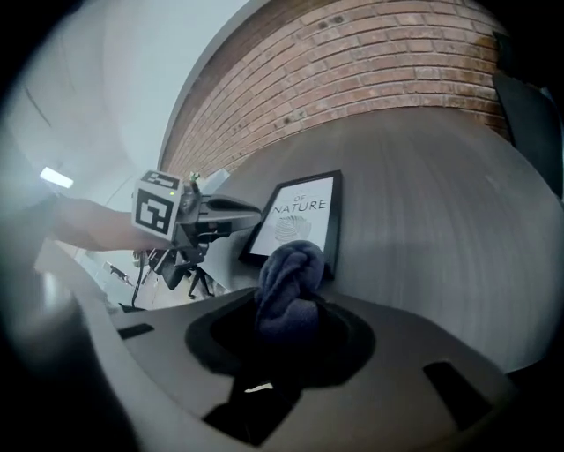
For this photo, is the bunched dark blue cloth at pixel x=291, y=269 or the surface at x=341, y=305 closer to the camera?
=> the surface at x=341, y=305
Estimate the camera's range to the surface at x=288, y=302. A rough figure will do.
=> about 8 centimetres
How far from the camera would you say the surface at x=189, y=212 is? A rough figure will do.
=> about 17 centimetres
